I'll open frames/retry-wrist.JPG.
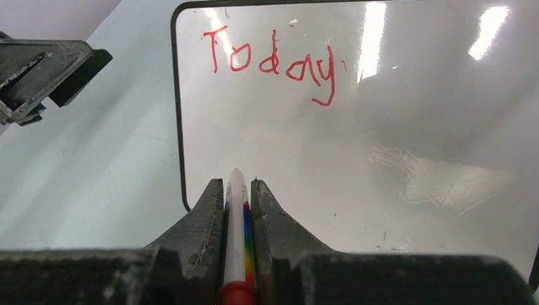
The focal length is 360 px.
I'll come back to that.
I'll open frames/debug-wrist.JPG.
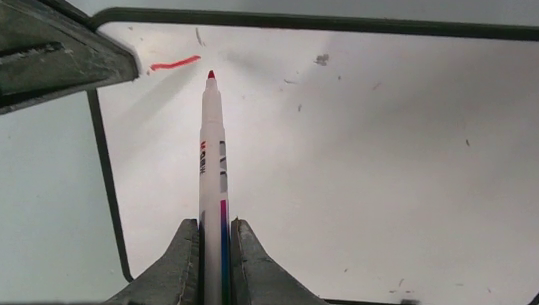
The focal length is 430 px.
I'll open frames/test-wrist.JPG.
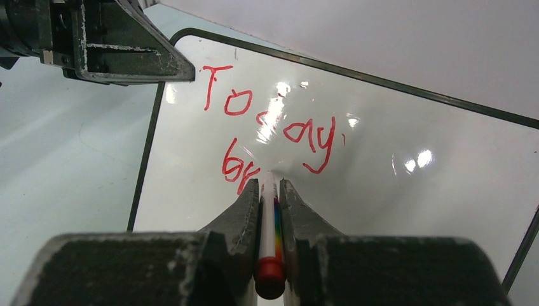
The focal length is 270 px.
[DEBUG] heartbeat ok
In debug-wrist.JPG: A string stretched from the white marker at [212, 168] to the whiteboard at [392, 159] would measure 128mm.
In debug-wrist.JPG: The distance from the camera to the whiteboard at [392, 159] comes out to 244mm.
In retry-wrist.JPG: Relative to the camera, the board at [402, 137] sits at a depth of 266mm.
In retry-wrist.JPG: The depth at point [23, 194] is 488mm.
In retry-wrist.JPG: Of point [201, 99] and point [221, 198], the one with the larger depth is point [201, 99].
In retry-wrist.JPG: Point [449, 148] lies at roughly 256mm from the camera.
